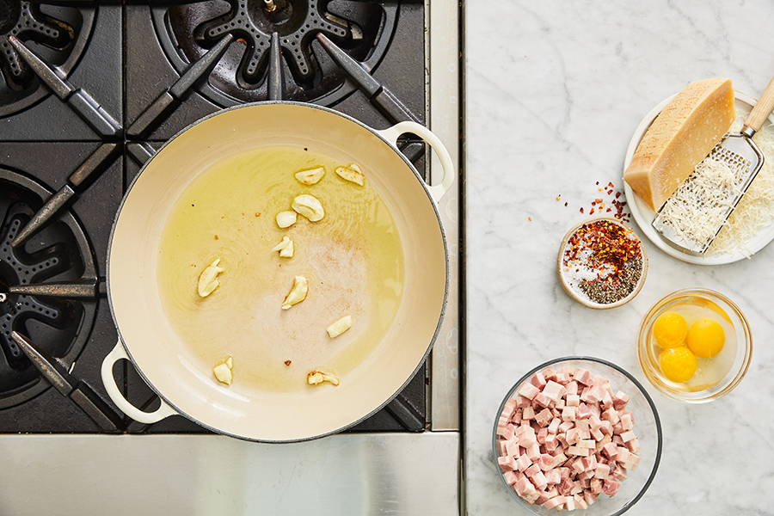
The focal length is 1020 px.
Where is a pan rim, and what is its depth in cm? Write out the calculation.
Pixel: (430, 340)
Opposite edges: (113, 320), (443, 230)
Apparent span = √((443 - 113)² + (320 - 230)²) = 342 px
Physical span ≈ 30.8 cm
Depth = focal length · physical span / apparent span = 1020 · 30.8 / 342 = 91.9 cm
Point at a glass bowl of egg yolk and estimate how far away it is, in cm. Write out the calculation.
Pixel: (695, 345)
Opposite edges: (637, 342), (752, 347)
Apparent span = √((752 - 637)² + (347 - 342)²) = 115 px
Physical span ≈ 10.8 cm
Depth = focal length · physical span / apparent span = 1020 · 10.8 / 115 = 95.8 cm
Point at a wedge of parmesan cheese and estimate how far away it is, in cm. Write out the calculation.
Pixel: (680, 139)
Opposite edges: (637, 194), (728, 79)
Apparent span = √((728 - 637)² + (194 - 79)²) = 147 px
Physical span ≈ 13.6 cm
Depth = focal length · physical span / apparent span = 1020 · 13.6 / 147 = 94.4 cm
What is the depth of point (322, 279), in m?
0.96
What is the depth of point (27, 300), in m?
0.98
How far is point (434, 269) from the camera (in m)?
0.95
